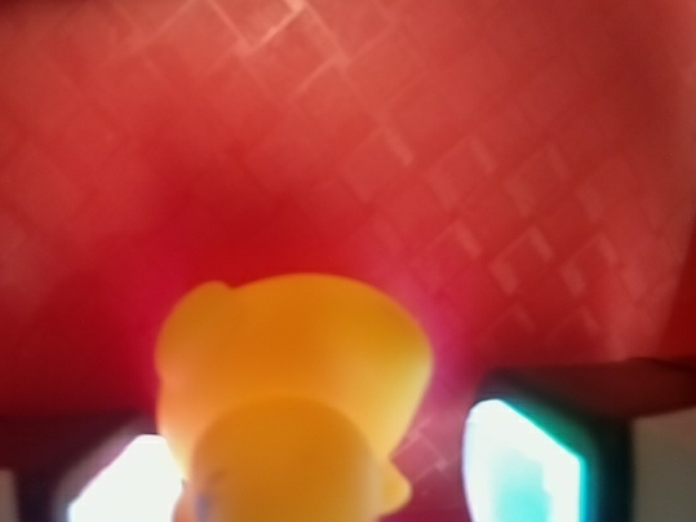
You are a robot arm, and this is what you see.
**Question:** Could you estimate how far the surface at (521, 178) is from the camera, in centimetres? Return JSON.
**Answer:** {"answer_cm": 6.7}

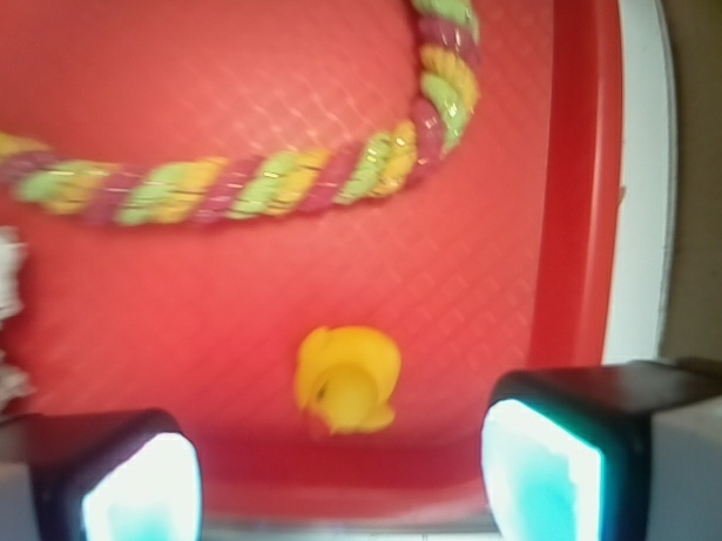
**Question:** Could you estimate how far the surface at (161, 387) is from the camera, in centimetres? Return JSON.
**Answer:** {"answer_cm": 12.2}

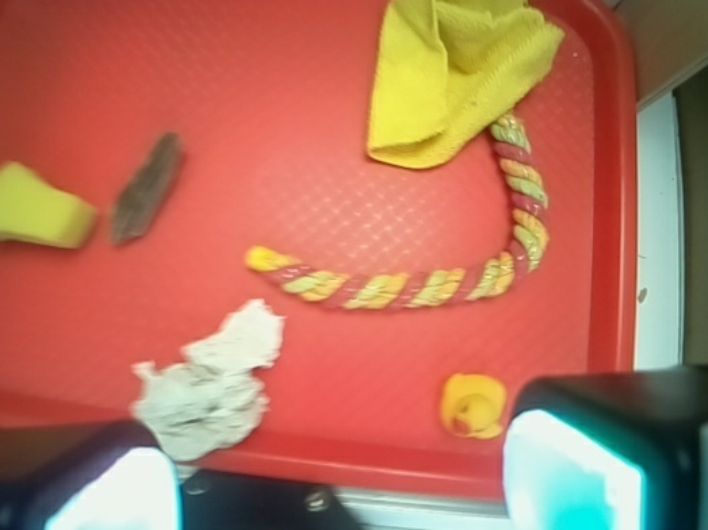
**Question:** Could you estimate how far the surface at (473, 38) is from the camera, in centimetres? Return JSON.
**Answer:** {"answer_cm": 24.1}

